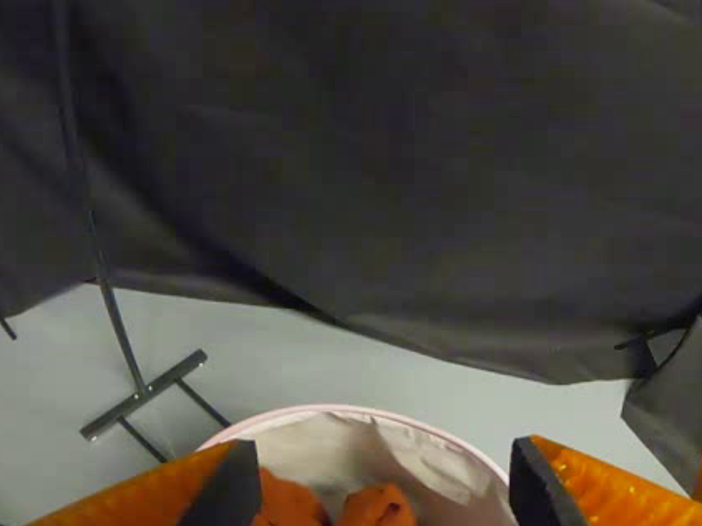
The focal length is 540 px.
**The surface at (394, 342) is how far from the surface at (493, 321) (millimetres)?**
216 mm

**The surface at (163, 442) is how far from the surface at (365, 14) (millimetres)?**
908 mm

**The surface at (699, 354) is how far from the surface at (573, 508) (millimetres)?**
1109 mm

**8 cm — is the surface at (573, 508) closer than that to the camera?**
nope

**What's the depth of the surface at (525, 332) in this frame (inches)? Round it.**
41 in

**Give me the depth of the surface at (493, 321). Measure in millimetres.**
1027 mm

